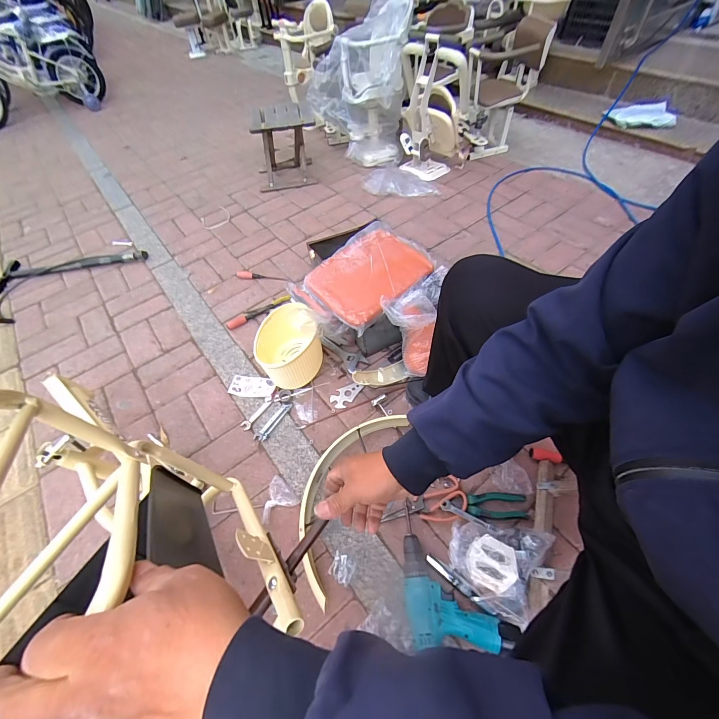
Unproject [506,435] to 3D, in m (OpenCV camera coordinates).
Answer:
(0.162, 0.084, 0.380)

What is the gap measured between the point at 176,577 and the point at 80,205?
204.3 centimetres

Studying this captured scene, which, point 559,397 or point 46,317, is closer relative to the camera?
point 559,397

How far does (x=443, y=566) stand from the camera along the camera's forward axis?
0.681 metres

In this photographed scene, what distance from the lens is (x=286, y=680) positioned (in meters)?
0.196

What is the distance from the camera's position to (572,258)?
1.163m

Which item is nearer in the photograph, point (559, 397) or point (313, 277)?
point (559, 397)

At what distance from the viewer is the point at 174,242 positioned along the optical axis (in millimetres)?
1431

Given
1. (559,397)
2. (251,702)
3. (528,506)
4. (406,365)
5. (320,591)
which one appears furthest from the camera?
(406,365)

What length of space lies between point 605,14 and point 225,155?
1.980m

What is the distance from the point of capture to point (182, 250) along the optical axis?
55.35 inches

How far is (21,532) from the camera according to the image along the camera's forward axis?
763 mm

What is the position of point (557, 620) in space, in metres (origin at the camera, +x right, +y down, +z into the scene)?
(0.183, 0.242, 0.322)

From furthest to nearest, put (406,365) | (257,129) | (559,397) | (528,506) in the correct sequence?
(257,129) → (406,365) → (528,506) → (559,397)

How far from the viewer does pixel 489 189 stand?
4.769 ft

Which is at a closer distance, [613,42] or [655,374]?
[655,374]

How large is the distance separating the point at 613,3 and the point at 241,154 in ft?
6.384

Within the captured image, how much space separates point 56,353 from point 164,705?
1266 millimetres

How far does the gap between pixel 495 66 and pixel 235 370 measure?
65.78 inches

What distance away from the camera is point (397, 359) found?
3.303 ft

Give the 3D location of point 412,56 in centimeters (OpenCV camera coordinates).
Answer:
(19.9, -115.3, 127.7)

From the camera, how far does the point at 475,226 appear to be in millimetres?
1327

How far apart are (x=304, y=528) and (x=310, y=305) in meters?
0.551
